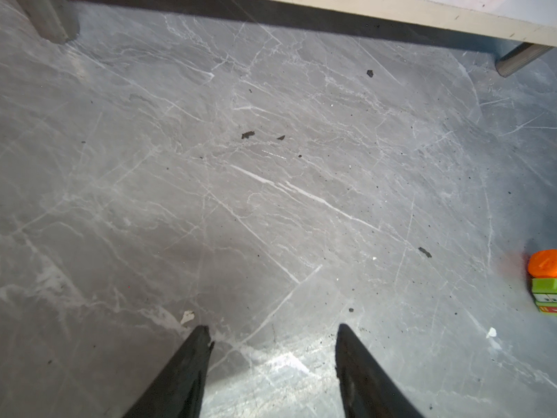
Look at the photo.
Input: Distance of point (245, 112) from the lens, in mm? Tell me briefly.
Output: The z-distance from the camera to point (245, 112) is 172 millimeters.
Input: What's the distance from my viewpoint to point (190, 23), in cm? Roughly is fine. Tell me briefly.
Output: Seen from the camera, point (190, 23) lies at a depth of 17 centimeters.
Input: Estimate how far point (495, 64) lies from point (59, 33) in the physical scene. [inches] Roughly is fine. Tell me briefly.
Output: Point (495, 64) lies at a distance from point (59, 33) of about 18 inches.
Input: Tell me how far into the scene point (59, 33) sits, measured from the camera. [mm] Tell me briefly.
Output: The camera sees point (59, 33) at a depth of 135 millimeters.
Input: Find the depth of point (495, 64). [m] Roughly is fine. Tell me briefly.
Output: Measured from the camera, point (495, 64) is 0.30 meters away.
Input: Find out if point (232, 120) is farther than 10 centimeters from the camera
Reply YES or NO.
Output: YES
